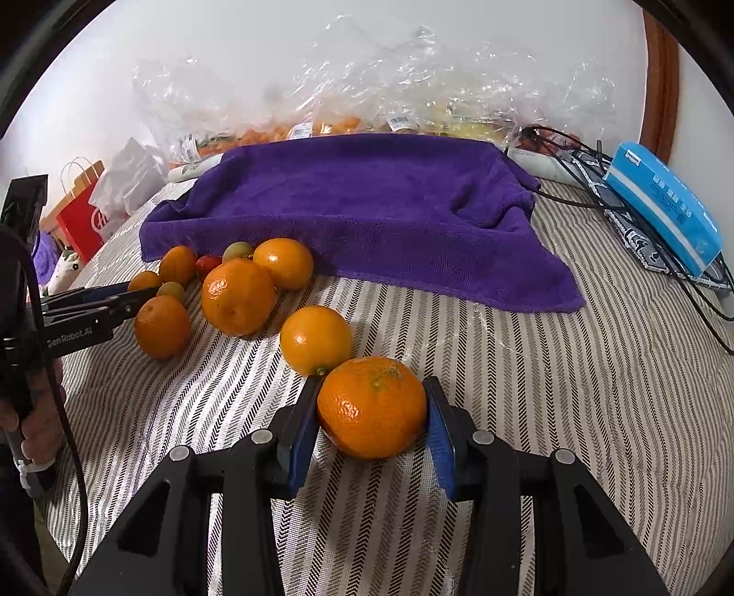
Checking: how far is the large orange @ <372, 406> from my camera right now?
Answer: Around 9.2 centimetres.
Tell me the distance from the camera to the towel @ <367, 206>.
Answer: About 22.8 centimetres.
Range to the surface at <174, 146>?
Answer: Around 35.4 centimetres.
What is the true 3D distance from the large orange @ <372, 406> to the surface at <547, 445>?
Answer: ~8.4 centimetres
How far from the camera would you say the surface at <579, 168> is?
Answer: 23.6 centimetres, roughly.
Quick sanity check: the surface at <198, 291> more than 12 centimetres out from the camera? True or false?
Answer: true
